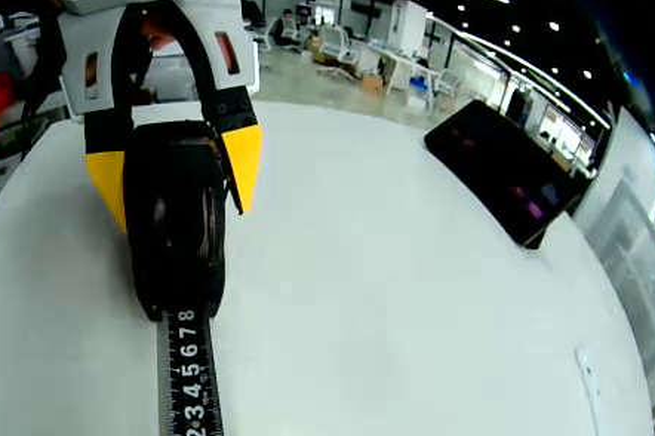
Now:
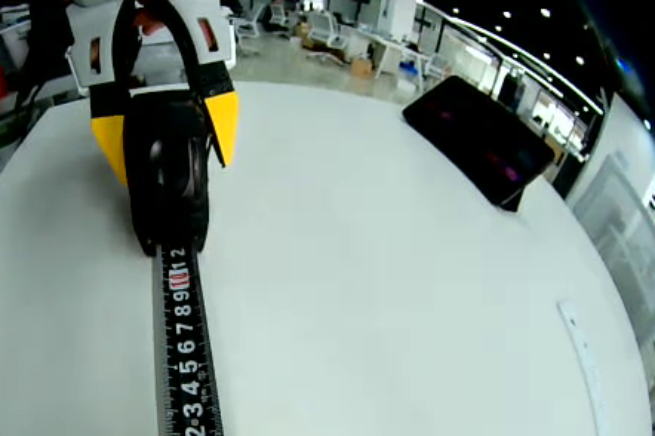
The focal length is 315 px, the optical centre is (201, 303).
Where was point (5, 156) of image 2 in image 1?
[11, 167]
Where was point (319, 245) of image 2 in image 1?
[343, 303]
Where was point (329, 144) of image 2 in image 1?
[352, 177]
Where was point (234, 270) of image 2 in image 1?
[249, 335]
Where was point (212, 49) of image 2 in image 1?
[232, 71]
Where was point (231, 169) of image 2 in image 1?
[250, 212]
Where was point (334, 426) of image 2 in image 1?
out of view
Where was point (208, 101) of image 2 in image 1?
[226, 136]
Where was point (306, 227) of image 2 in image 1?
[328, 281]
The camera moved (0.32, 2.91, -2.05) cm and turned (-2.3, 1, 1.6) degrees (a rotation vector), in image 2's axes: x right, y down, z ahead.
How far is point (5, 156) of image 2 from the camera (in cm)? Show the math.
Match in image 1: (11, 167)
Lens distortion: too large to triangulate
Depth by eye ~ 106.5 cm
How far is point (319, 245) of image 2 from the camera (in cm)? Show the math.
Match in image 1: (343, 303)
Lens distortion: too large to triangulate
Depth by eye ~ 19.6 cm
